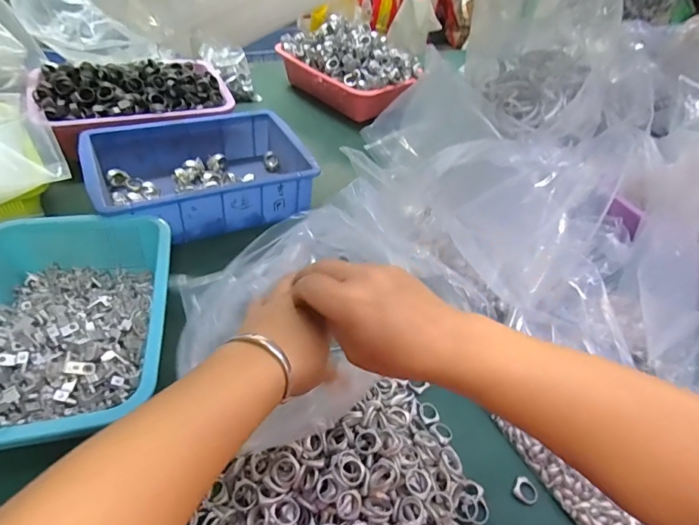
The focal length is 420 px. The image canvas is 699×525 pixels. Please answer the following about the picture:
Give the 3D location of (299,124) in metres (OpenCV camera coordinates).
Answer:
(-0.109, -0.300, 0.923)

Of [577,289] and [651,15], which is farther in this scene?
[651,15]

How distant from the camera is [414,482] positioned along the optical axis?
1.194 ft

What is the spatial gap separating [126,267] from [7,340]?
0.586 feet

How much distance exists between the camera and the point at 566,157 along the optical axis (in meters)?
0.592

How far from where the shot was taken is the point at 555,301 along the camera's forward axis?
0.480m

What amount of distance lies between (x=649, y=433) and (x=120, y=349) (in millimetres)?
411

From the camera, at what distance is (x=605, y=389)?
0.247 metres

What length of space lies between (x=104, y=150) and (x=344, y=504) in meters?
0.582

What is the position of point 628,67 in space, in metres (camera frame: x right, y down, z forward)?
(0.557, -0.389, 0.847)

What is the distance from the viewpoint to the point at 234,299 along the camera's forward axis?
0.382m

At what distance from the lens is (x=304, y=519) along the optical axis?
34.6 cm

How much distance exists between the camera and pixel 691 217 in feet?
1.984

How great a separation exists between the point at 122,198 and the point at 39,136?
0.422 feet

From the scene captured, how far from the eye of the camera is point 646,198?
2.166 feet

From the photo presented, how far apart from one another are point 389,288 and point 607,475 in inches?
6.45

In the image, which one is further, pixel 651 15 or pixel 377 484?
pixel 651 15

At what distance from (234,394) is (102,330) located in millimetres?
225

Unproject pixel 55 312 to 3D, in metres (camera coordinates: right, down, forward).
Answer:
(-0.278, 0.047, 0.400)

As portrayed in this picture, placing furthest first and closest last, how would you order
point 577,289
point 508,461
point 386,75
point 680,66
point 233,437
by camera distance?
point 680,66
point 386,75
point 577,289
point 508,461
point 233,437

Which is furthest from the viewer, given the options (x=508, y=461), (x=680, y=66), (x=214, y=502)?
(x=680, y=66)

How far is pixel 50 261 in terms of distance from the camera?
50.0 centimetres

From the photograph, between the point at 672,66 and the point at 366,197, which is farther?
the point at 672,66
